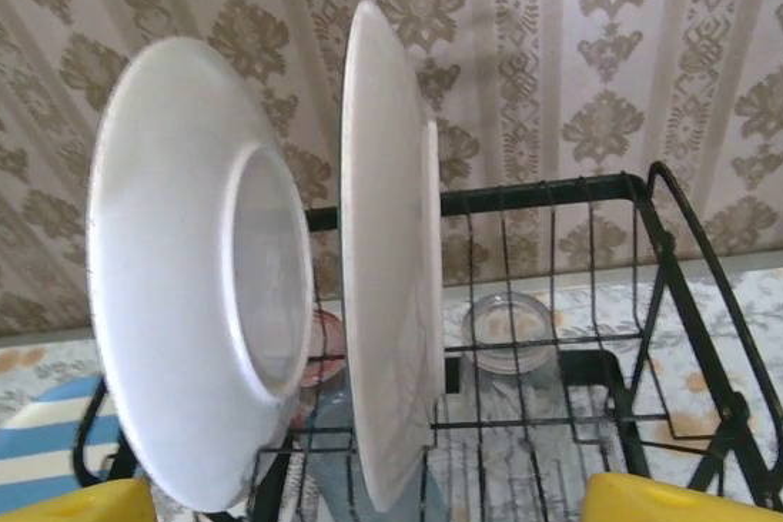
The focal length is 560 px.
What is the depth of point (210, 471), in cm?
20.1
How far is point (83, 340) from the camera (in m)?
0.692
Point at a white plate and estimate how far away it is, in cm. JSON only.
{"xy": [201, 283], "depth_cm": 18.6}
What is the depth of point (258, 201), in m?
0.225
